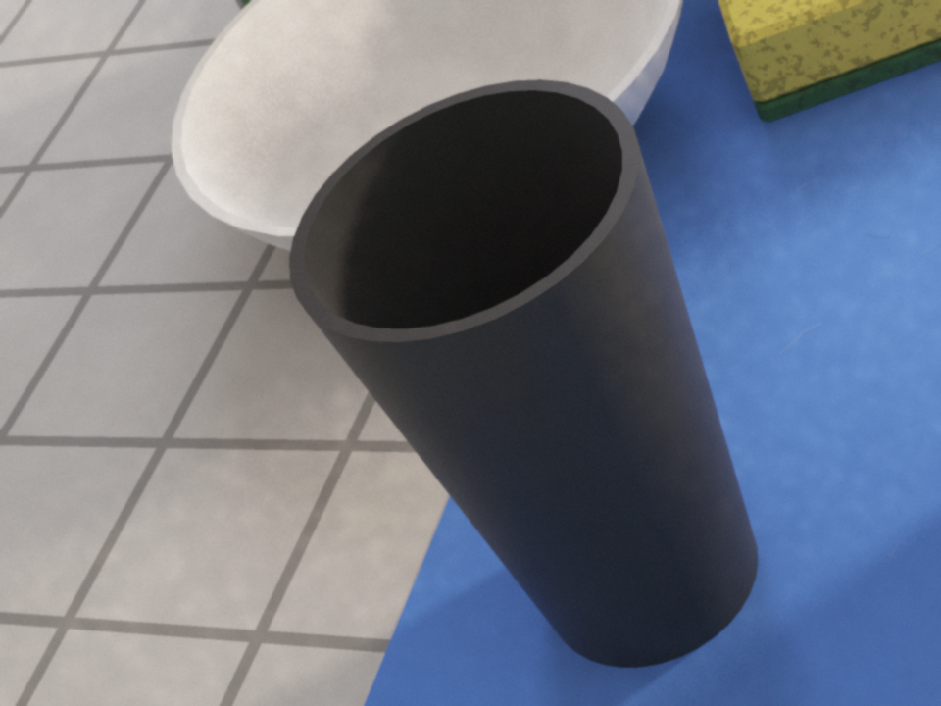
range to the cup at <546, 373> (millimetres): 339
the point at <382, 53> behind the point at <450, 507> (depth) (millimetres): 121
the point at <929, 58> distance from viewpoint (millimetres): 503
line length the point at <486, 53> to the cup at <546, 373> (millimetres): 253
